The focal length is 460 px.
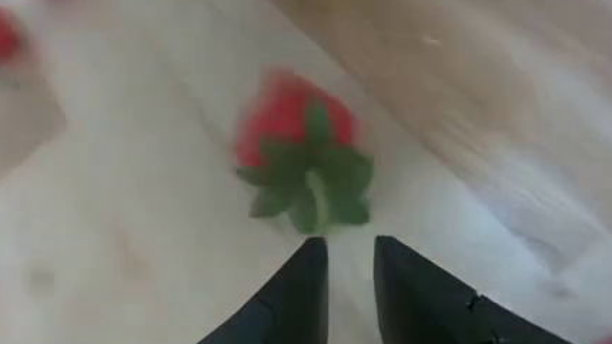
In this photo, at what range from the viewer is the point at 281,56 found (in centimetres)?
16.0

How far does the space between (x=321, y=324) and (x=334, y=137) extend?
0.231 ft

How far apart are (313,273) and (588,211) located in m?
0.075

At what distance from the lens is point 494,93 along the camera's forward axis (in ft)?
0.436

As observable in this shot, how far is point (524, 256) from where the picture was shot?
0.373 feet

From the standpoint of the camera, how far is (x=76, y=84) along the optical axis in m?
0.185

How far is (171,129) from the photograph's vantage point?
161mm

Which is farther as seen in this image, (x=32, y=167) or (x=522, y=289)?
(x=32, y=167)

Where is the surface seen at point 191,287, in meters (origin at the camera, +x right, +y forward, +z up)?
(-0.033, 0.136, -0.034)

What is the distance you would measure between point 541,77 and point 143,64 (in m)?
0.138

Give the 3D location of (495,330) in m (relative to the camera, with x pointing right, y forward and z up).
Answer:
(0.026, 0.063, -0.022)

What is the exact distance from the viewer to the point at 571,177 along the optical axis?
0.118 m

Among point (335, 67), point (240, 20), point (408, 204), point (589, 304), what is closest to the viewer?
point (589, 304)

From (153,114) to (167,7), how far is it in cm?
5.0

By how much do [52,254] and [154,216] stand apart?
0.129 ft

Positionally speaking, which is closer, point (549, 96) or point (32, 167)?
point (549, 96)

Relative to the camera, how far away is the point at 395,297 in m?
0.085

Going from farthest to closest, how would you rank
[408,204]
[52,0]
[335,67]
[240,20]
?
[52,0], [240,20], [335,67], [408,204]

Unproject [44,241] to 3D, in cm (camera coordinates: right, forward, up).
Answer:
(-8.9, 15.8, -2.4)

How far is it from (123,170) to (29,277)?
0.153 ft

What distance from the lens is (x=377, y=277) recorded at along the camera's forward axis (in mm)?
100

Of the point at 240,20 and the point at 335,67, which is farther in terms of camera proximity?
the point at 240,20

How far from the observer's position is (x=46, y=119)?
18.2 centimetres
